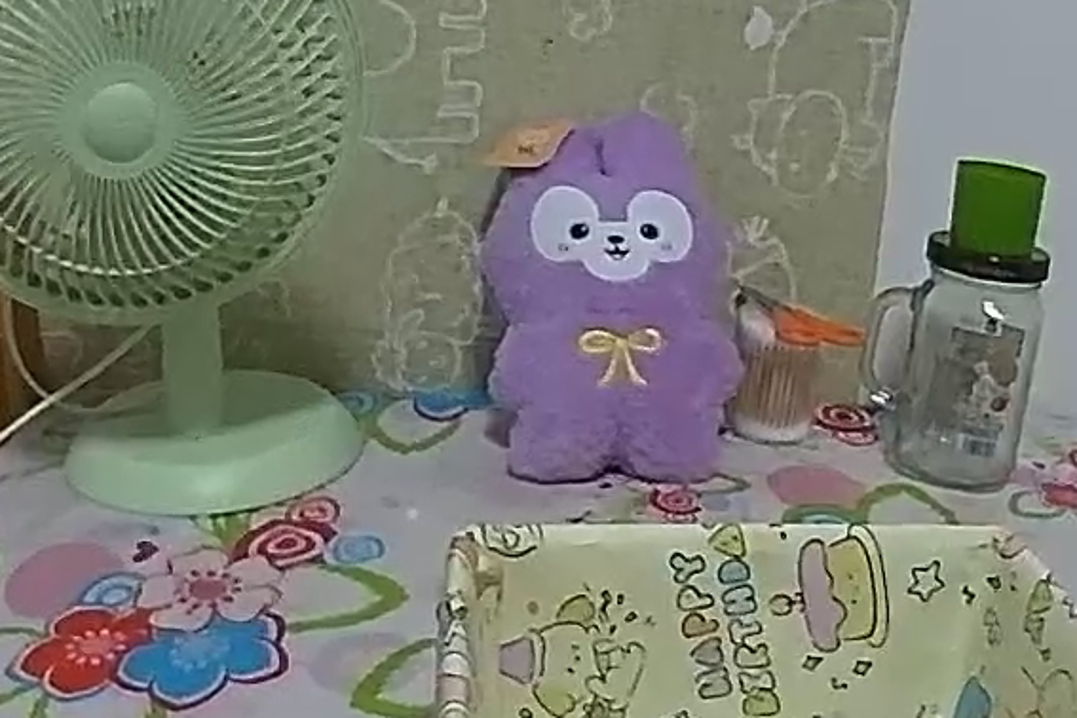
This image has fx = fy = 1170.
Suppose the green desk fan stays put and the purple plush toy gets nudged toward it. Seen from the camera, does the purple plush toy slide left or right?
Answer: left
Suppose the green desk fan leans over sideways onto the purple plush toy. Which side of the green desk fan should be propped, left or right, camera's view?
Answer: right
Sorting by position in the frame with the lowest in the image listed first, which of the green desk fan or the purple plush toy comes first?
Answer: the purple plush toy
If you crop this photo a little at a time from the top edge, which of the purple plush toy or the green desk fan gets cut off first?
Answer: the green desk fan
